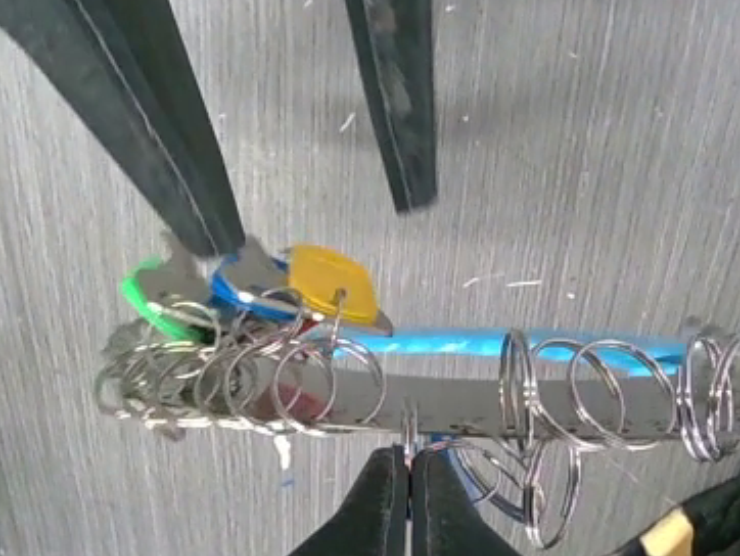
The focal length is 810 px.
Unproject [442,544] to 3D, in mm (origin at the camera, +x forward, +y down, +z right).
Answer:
(92, 32, 9)

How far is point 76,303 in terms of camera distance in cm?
37.7

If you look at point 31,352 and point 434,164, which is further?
point 31,352

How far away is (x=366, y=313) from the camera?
6.72 inches

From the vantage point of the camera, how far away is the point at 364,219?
369 millimetres

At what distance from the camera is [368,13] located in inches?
3.48

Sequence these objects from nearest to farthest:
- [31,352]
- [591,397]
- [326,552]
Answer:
[326,552]
[591,397]
[31,352]

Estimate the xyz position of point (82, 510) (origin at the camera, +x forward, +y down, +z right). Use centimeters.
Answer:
(42.9, 12.5, -15.4)

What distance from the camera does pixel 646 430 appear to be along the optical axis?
0.454 ft

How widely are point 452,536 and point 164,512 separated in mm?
371

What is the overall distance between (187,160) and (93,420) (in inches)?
13.22

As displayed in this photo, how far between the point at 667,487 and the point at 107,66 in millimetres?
438

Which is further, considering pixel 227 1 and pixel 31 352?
pixel 31 352

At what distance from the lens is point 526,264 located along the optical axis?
38.4cm

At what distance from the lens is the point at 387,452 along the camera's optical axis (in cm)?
13.9

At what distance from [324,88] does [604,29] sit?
0.390 feet

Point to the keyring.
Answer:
(597,391)

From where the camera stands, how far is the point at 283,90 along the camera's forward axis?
0.343 metres
